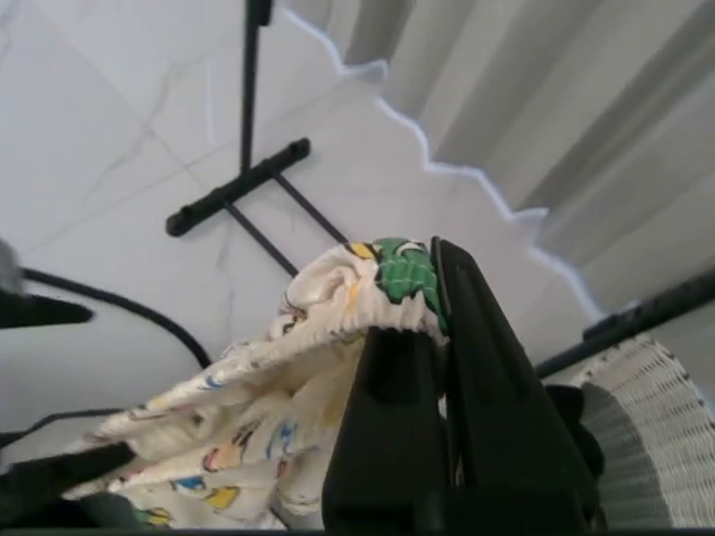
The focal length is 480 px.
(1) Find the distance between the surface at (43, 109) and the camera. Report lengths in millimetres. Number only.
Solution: 1107
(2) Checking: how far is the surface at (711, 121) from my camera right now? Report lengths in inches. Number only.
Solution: 32.5
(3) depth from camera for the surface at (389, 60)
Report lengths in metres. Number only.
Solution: 1.390
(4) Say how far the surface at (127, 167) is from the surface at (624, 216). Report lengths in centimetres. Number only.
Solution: 113.2
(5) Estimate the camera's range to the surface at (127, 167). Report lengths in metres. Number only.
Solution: 1.101
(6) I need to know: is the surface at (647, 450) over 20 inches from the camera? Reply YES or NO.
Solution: YES
